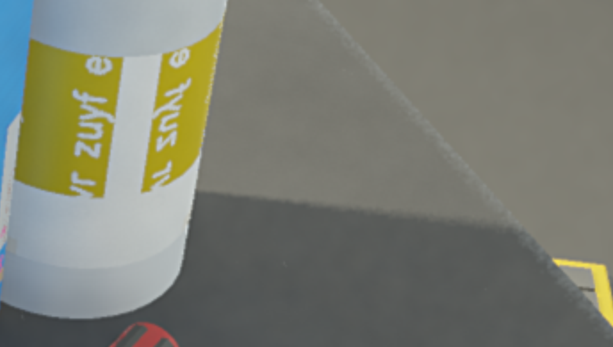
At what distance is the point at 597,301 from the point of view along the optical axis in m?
1.069

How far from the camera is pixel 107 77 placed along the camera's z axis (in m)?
0.476

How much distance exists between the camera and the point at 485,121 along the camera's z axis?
2602 millimetres

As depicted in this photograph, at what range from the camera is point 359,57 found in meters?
0.629
